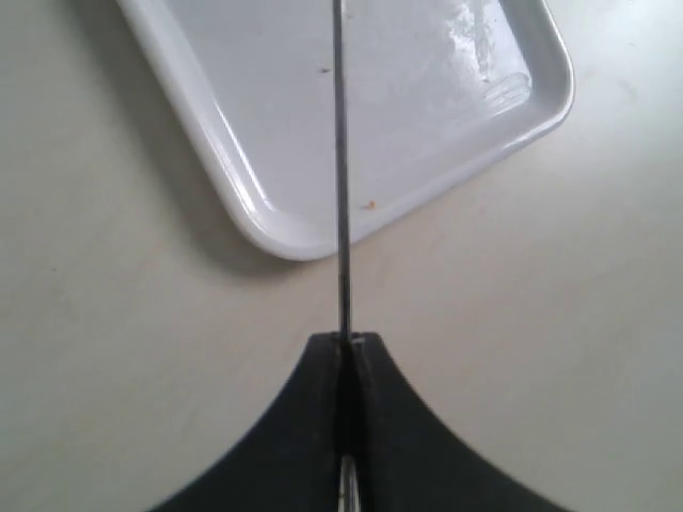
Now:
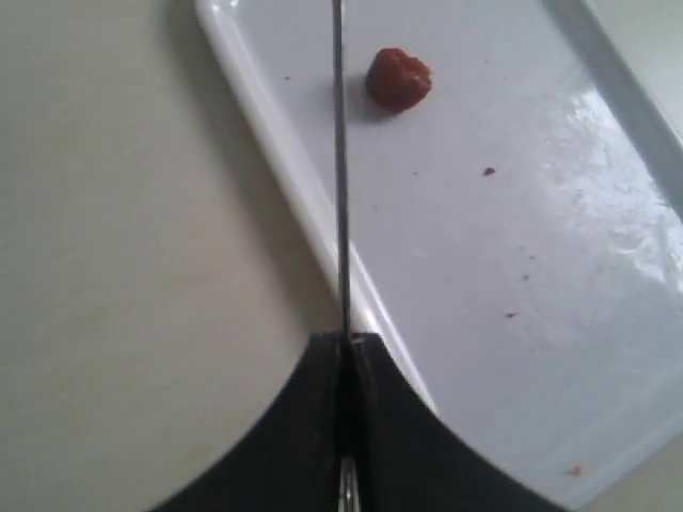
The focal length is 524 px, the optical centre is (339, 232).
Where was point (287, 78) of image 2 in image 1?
out of view
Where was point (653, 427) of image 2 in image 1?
[450, 174]
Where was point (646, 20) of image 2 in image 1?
out of view
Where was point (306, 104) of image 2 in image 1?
out of view
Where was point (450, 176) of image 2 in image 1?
out of view
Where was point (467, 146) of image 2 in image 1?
out of view
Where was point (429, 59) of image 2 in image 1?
out of view
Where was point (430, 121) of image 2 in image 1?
out of view
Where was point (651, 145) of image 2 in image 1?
out of view
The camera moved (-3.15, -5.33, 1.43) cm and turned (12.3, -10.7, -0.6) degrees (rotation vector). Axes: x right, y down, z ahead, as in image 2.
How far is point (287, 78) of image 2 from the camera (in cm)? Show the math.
Same point in image 1: out of view, so can't triangulate
Depth by eye ≈ 22.7 cm
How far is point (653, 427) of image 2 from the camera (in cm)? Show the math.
Same point in image 1: (450, 174)
Lens distortion: small
Without the rotation = (450, 174) rotated by (-12.3, 10.7, 0.6) degrees = (558, 289)
Parallax in y = 289 − 427 = -138 px
Pixels from centre = 289 − 232 = 57 px
Depth = (focal length × move down − pixels from centre × move ahead) ÷ parallax = (524 × (-5.33) − 57 × 1.43) ÷ (-138) = (-2792.92 − 81.51) ÷ (-138) = -2874.43 ÷ (-138) = 20.8 cm
